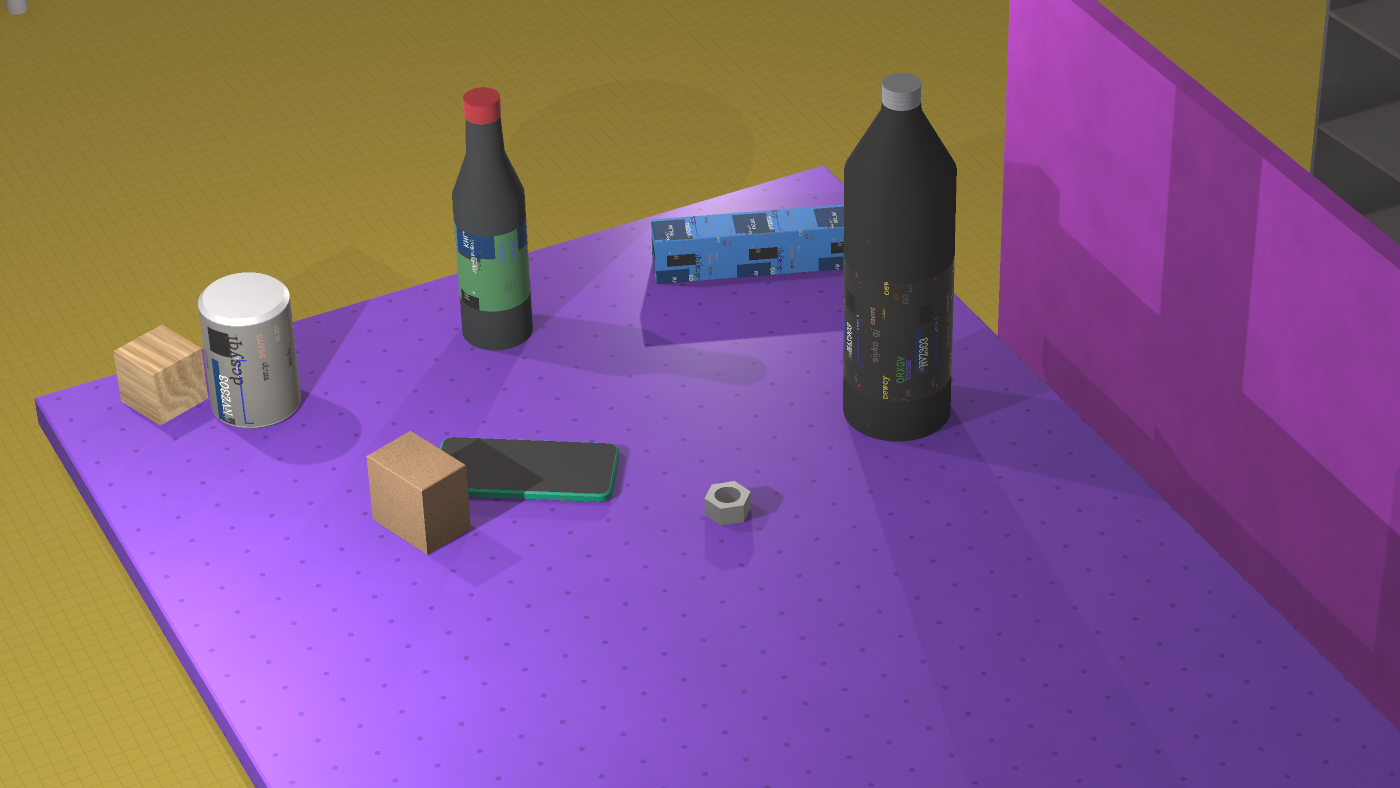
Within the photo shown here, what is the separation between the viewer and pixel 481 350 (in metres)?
2.892

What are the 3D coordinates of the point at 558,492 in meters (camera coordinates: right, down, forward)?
(-0.112, 0.078, 2.719)

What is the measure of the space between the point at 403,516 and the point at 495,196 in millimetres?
298

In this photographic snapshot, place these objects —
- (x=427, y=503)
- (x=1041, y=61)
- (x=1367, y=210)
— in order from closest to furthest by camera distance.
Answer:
(x=427, y=503) < (x=1041, y=61) < (x=1367, y=210)

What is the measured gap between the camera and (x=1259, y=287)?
287.5 centimetres

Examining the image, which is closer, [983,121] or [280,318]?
[280,318]

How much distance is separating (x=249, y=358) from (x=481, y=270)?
212 millimetres

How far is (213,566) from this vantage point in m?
2.666

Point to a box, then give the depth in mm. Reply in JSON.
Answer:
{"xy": [419, 492], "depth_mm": 2637}

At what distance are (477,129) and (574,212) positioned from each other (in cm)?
139.6

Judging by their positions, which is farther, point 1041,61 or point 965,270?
point 965,270

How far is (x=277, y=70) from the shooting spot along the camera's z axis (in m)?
4.465

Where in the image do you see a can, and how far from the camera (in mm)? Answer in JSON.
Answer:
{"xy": [249, 350], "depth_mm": 2759}

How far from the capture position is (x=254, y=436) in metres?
2.801

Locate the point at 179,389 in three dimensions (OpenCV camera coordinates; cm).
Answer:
(-42.7, -0.4, 281.6)

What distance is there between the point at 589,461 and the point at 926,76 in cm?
177.1

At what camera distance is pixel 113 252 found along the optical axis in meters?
4.128

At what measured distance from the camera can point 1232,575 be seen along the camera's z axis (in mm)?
2630

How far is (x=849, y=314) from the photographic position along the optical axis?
2734mm
